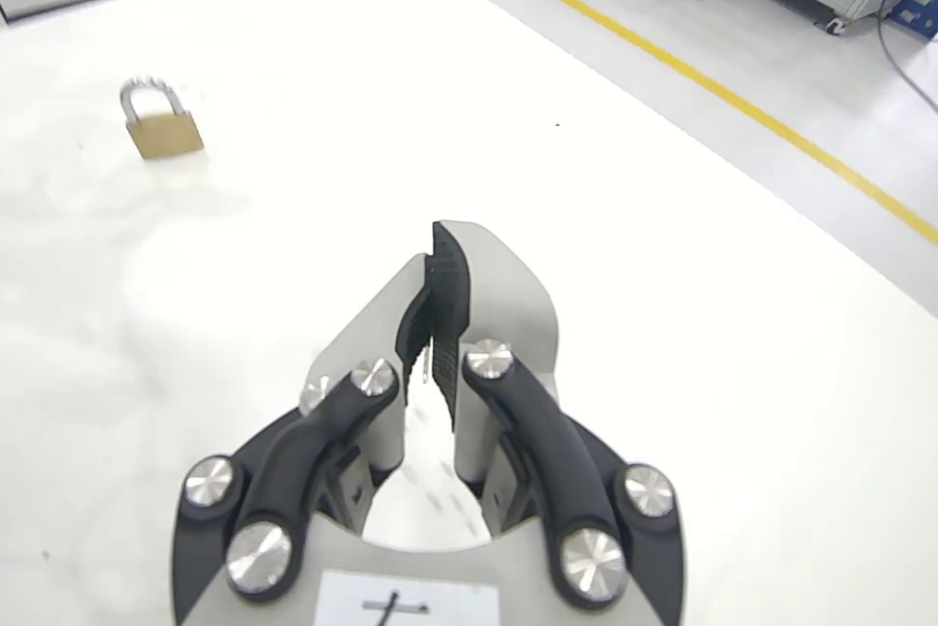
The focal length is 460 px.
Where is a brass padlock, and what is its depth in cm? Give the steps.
Pixel: (160, 137)
Edges: (127, 128), (182, 108)
Size in pixels = √((182 − 127)² + (128 − 108)²) = 59 px
Real size ≈ 4.3 cm
Depth = focal length × real size ÷ size in pixels = 460 × 4.3 ÷ 59 = 33.5 cm
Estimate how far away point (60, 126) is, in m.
0.36
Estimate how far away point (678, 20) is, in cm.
218.0
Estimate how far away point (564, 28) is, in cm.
203.5
